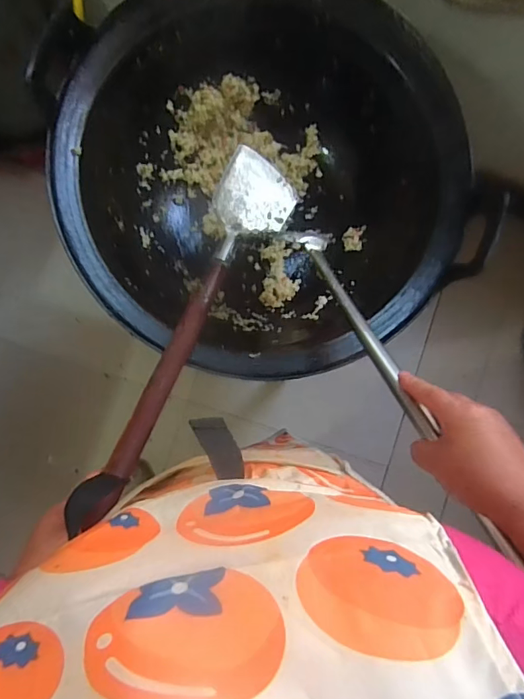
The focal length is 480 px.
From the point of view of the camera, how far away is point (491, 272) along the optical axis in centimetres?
140.7

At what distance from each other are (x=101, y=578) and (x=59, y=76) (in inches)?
26.07

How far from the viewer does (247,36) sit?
2.528 feet

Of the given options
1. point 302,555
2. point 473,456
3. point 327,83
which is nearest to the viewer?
point 302,555

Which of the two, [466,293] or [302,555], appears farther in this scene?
[466,293]

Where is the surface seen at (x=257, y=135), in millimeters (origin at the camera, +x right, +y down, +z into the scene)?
(-10, -371, 860)

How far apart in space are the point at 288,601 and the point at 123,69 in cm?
74.7

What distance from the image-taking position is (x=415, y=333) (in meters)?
1.449

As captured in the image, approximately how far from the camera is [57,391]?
1349 mm

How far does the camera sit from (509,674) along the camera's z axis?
0.574ft

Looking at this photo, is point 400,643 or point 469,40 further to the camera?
point 469,40

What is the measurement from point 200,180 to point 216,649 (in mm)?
808

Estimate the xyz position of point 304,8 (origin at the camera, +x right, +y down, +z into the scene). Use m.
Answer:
(0.060, -0.501, 0.738)

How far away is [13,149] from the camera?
1.316m

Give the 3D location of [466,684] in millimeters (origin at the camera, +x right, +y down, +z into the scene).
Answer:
(72, 119, 170)

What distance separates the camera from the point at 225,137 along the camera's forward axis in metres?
0.860

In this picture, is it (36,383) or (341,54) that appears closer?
(341,54)

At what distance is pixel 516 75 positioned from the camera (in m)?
1.031

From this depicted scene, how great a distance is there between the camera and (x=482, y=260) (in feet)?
2.140

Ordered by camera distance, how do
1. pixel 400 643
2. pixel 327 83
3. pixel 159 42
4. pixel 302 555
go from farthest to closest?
pixel 327 83 > pixel 159 42 > pixel 302 555 > pixel 400 643

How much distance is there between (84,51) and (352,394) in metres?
0.998

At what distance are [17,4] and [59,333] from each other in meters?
0.751

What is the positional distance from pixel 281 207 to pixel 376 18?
0.286 meters
